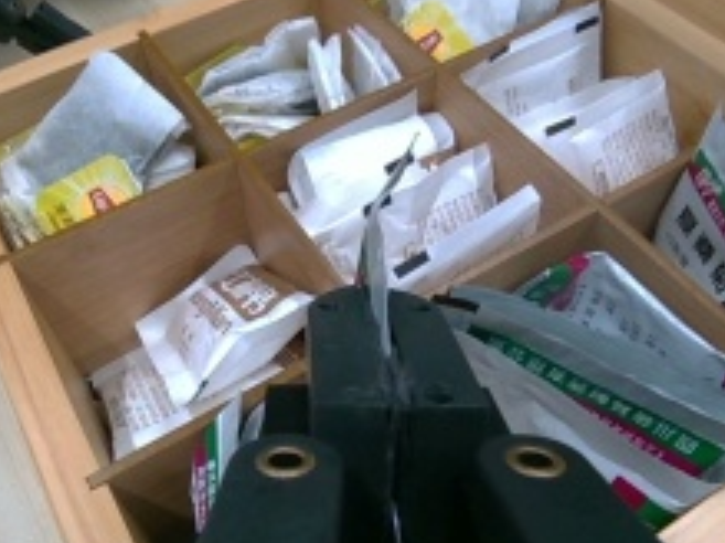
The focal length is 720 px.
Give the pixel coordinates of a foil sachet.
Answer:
(379, 256)

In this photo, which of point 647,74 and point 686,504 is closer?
point 686,504

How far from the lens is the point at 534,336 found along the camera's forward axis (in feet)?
0.521

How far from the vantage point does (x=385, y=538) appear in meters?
0.081

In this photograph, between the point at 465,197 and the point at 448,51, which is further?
the point at 448,51

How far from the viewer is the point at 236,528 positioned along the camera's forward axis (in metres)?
0.061

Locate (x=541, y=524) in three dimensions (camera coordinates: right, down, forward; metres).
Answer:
(0.015, 0.022, 0.063)

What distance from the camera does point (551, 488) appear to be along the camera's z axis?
6.8 cm

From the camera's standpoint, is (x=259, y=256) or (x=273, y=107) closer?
(x=259, y=256)

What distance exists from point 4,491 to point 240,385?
0.097 meters

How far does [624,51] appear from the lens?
0.818 ft

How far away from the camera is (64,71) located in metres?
0.230

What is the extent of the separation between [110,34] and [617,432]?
0.652ft

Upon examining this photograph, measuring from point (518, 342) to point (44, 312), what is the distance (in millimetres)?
130

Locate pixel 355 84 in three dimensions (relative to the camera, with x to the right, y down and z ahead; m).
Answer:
(-0.003, -0.064, 0.250)

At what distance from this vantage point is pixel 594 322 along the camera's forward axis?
18.5cm

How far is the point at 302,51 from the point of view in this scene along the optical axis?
0.259 metres

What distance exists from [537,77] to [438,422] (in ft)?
0.620
